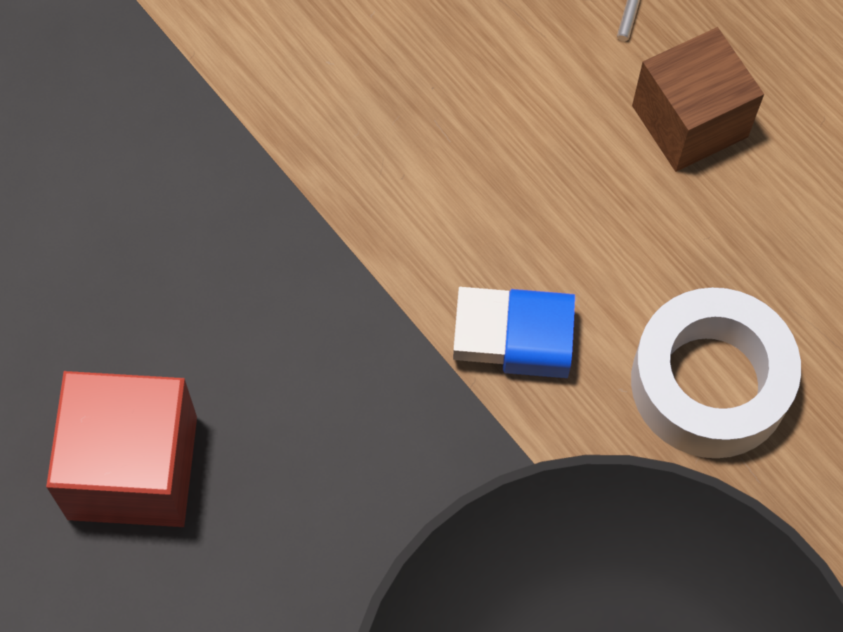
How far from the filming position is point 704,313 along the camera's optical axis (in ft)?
1.849

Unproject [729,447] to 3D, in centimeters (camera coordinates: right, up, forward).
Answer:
(9.9, -4.2, 55.5)

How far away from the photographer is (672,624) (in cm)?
53.9

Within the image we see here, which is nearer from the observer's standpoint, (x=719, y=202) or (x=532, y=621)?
(x=532, y=621)

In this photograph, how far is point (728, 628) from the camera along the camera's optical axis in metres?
0.536

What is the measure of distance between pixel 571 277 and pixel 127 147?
162 millimetres

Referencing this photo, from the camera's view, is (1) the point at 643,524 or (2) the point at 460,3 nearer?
(1) the point at 643,524

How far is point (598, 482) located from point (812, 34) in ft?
0.654

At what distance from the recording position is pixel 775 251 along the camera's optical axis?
0.594 metres

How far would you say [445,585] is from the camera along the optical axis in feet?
1.740

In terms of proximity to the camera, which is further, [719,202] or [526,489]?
[719,202]

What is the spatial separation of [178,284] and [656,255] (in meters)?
0.163

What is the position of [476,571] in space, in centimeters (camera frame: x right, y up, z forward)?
(1.7, -7.9, 53.5)

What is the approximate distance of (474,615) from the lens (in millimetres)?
535

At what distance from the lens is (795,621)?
52.7cm

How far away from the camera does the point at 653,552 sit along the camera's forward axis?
54.1 cm

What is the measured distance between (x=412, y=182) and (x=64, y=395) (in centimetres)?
14.7
